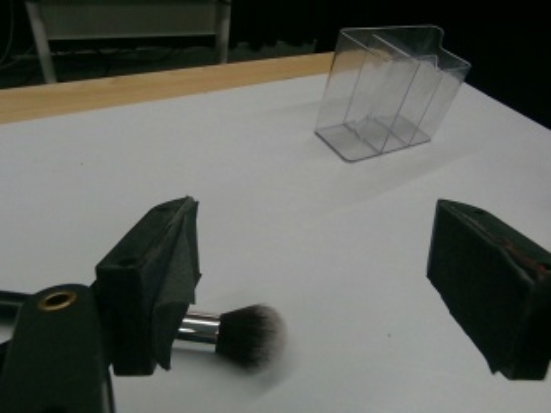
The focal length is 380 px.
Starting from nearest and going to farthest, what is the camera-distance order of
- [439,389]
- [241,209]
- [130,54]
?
[439,389] < [241,209] < [130,54]

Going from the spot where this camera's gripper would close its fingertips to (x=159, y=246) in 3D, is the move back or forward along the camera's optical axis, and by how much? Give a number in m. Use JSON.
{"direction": "back", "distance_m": 0.037}

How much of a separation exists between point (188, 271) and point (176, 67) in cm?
205.1

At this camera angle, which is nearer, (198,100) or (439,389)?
(439,389)

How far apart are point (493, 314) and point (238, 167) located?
10.32 inches

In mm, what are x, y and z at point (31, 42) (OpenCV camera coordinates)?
(-1037, -700, 1584)

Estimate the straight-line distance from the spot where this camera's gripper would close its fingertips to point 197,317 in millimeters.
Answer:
112

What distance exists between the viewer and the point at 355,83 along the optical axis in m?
0.320

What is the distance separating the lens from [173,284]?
8.4 cm

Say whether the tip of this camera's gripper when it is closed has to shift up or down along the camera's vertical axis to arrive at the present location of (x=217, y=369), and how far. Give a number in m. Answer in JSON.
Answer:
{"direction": "down", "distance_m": 0.078}

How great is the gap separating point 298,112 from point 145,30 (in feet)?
4.692

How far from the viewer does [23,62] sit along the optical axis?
5.443ft

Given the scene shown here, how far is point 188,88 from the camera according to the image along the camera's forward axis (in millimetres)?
449

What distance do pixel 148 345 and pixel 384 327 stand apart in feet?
0.624

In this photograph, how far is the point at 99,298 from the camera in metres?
0.069

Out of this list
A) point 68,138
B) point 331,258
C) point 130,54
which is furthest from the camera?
point 130,54

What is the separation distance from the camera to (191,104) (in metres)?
0.384

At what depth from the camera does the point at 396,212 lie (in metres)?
0.313

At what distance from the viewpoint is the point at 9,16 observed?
148.3 centimetres

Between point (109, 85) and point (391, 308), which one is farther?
point (109, 85)

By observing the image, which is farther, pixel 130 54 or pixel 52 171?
pixel 130 54

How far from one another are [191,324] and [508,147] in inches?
16.44

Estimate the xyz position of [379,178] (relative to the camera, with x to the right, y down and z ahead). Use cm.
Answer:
(9.6, -2.6, 34.6)

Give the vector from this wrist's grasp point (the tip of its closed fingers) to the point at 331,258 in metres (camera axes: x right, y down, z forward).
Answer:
(0.029, 0.030, 0.151)

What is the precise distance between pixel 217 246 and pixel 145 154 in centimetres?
11.6

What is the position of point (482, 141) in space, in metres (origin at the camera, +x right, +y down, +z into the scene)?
(0.240, -0.075, 0.430)

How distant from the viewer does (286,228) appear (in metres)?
0.279
